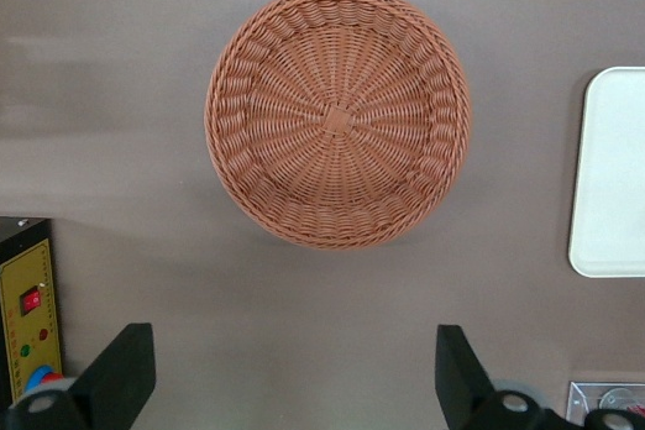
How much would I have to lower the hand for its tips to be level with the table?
0.435 metres
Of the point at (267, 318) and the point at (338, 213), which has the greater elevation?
the point at (338, 213)
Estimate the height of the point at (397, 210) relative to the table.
0.037 metres
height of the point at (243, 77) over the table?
0.027 metres
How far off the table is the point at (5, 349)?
0.109 metres
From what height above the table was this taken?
0.584 metres
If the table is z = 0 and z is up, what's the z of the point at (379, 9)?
0.051 metres
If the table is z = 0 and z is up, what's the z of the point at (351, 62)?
0.016 metres
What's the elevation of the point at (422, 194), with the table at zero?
0.043 metres
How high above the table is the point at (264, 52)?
0.020 metres
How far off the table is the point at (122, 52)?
0.000 metres
